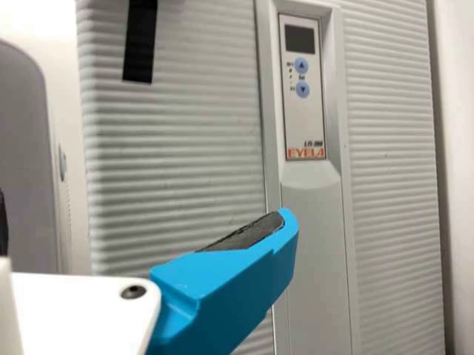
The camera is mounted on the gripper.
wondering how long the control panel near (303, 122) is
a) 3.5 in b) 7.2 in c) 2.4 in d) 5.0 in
a)
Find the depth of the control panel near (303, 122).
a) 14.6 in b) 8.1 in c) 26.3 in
b)
